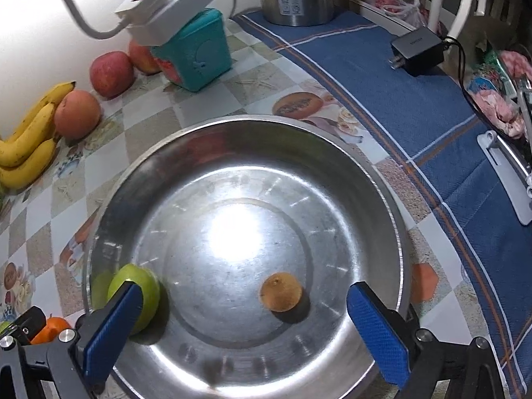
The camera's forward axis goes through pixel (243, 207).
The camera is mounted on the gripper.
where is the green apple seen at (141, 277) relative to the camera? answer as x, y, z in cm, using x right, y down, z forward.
[-7.1, 4.4, 15.6]
